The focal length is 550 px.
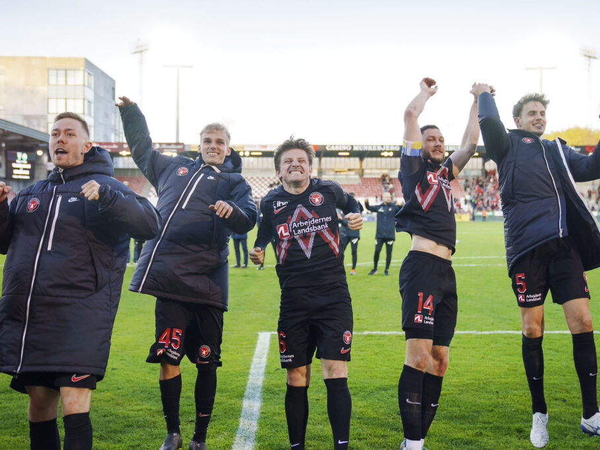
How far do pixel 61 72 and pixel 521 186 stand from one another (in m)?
63.2

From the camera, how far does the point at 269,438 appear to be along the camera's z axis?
13.1 ft

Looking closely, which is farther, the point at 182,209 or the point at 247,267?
the point at 247,267

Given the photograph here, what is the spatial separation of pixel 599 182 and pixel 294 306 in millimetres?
60012

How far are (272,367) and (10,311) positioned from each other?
3309 mm

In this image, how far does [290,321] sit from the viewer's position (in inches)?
146

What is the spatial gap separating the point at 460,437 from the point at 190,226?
97.5 inches

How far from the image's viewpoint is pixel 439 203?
3.92 meters

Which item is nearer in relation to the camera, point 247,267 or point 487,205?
point 247,267

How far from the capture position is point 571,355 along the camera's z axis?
20.3ft

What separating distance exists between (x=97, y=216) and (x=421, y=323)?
7.00 ft

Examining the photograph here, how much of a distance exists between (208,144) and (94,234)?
4.84ft

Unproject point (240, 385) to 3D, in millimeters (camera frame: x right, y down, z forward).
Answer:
(-565, 1518, 5243)

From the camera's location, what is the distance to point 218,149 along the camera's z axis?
14.2 ft

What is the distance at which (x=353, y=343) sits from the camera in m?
6.82

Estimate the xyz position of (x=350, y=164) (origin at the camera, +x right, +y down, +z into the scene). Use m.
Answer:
(5.61, -6.78, 61.90)

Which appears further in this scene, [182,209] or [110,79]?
[110,79]

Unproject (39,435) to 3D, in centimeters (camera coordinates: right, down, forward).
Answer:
(-144, 116, 310)

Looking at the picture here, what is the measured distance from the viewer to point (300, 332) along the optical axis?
3708mm

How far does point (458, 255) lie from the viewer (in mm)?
18005

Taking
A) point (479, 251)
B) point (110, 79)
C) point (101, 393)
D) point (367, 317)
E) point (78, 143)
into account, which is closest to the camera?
point (78, 143)

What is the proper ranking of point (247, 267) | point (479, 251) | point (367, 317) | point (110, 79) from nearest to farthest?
point (367, 317), point (247, 267), point (479, 251), point (110, 79)

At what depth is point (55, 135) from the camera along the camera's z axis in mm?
3166
